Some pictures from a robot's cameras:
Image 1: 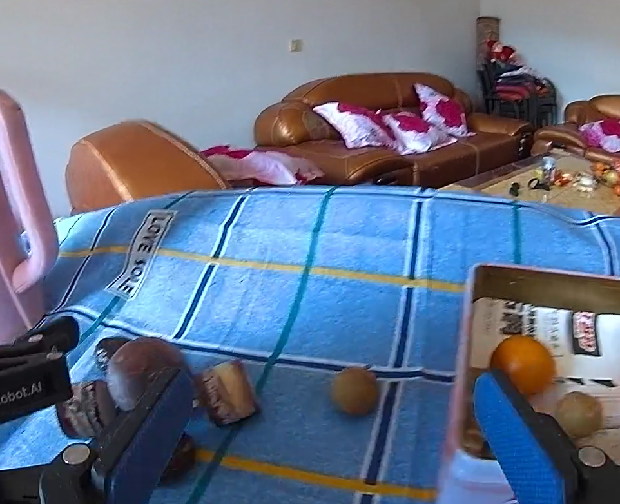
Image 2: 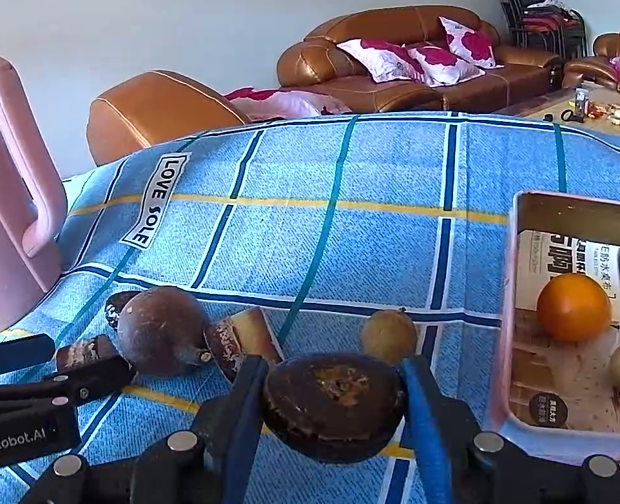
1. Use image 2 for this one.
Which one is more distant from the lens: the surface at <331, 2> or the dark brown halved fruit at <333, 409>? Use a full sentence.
Between the surface at <331, 2> and the dark brown halved fruit at <333, 409>, the greater distance from the camera belongs to the surface at <331, 2>.
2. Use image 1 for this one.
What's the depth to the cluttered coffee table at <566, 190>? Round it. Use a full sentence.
The camera is separated from the cluttered coffee table at <566, 190> by 140 centimetres.
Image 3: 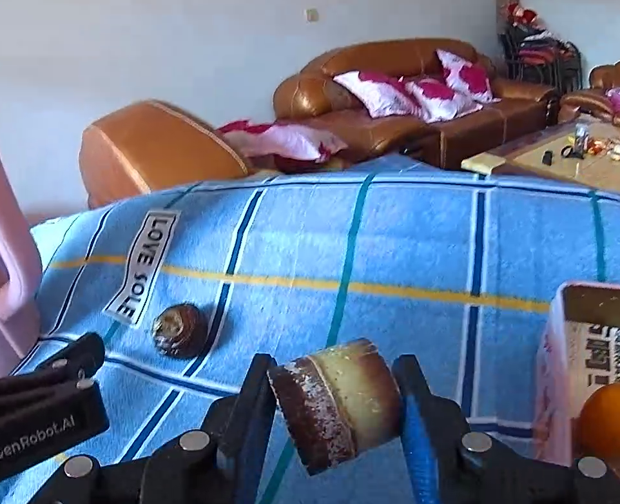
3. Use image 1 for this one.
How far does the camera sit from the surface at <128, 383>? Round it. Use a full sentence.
The camera sees the surface at <128, 383> at a depth of 18 centimetres.
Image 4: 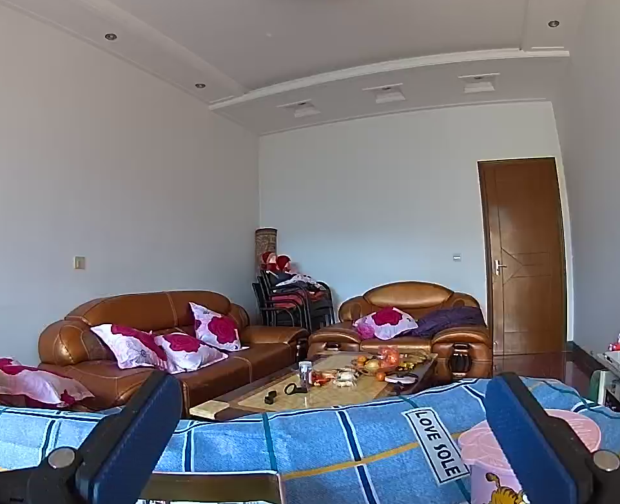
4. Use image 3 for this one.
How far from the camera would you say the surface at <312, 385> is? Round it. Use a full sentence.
As far as I can tell, the surface at <312, 385> is 10 centimetres from the camera.
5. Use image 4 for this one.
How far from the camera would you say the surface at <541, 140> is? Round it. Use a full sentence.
Measured from the camera, the surface at <541, 140> is 382 centimetres away.
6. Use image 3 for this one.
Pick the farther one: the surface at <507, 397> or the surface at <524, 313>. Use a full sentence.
Depth comparison of the surface at <507, 397> and the surface at <524, 313>: the farther is the surface at <524, 313>.
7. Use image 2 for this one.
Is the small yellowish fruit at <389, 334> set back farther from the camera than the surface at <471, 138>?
Nope
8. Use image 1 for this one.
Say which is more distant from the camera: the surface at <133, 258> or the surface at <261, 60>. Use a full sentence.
Comparing the surface at <261, 60> and the surface at <133, 258>, the more distant object is the surface at <261, 60>.
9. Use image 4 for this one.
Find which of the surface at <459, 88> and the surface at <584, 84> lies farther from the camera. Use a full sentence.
Of the pair the surface at <459, 88> and the surface at <584, 84>, the one farther out is the surface at <459, 88>.
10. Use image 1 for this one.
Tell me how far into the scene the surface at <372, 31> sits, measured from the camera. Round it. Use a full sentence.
The surface at <372, 31> lies at roughly 284 centimetres from the camera.
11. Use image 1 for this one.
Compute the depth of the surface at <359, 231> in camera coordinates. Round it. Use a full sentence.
In camera coordinates, the surface at <359, 231> has a depth of 31 centimetres.
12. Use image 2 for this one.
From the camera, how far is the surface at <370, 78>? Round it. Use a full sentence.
The depth of the surface at <370, 78> is 202 centimetres.
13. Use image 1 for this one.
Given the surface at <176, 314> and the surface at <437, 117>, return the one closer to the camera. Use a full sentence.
Of the surface at <176, 314> and the surface at <437, 117>, the one in front from the camera's view is the surface at <176, 314>.
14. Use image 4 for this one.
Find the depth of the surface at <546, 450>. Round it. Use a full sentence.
The camera depth at the surface at <546, 450> is 7 centimetres.
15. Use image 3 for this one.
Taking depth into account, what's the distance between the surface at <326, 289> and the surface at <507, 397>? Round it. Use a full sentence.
Measured point to point, the surface at <326, 289> and the surface at <507, 397> are 12 centimetres apart.
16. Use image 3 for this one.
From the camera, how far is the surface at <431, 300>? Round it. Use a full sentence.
In camera coordinates, the surface at <431, 300> has a depth of 22 centimetres.
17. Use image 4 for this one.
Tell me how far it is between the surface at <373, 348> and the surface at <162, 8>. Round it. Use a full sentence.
The distance of the surface at <373, 348> from the surface at <162, 8> is about 309 centimetres.
